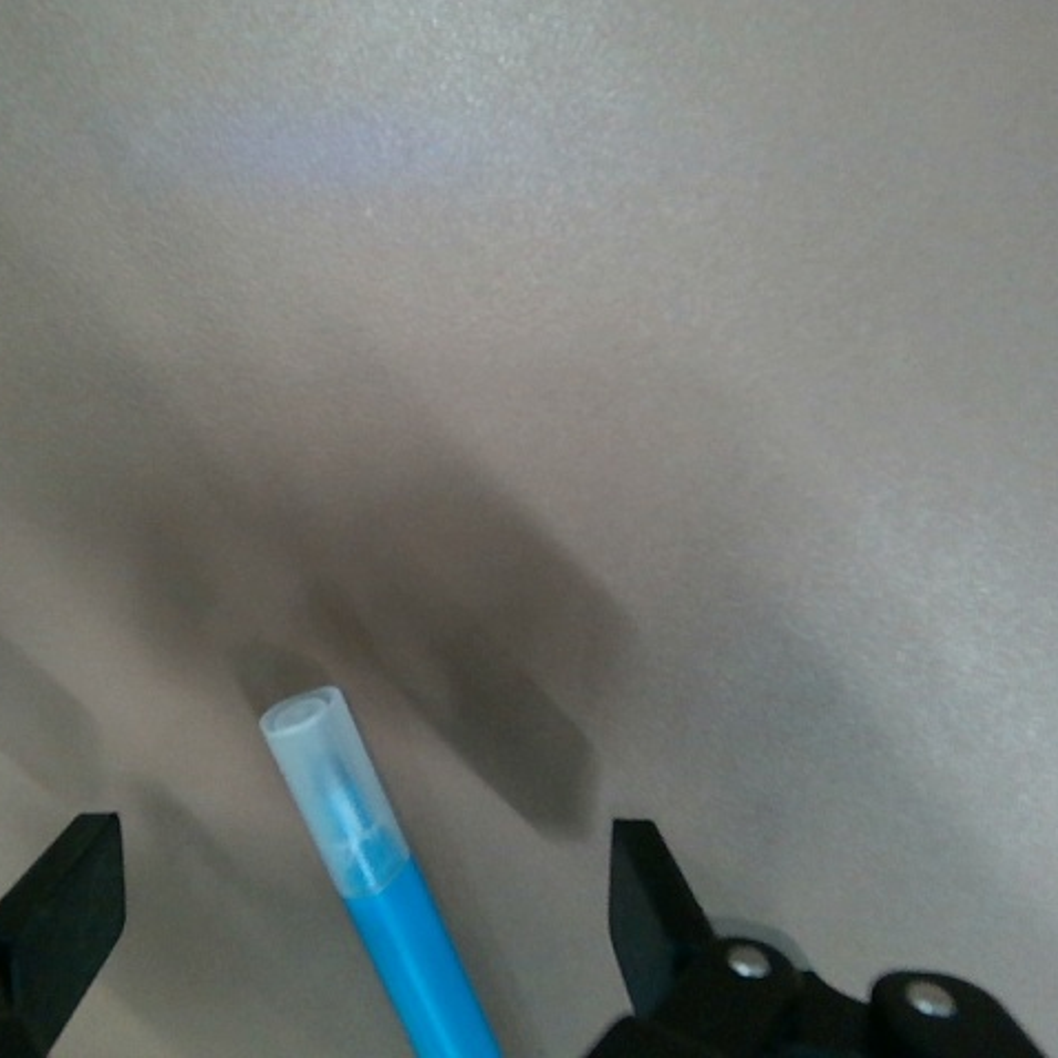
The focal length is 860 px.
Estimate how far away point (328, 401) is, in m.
0.140
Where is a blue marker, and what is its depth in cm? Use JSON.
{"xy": [408, 952], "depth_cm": 15.9}
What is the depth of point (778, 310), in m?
0.132
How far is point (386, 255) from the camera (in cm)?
13.4
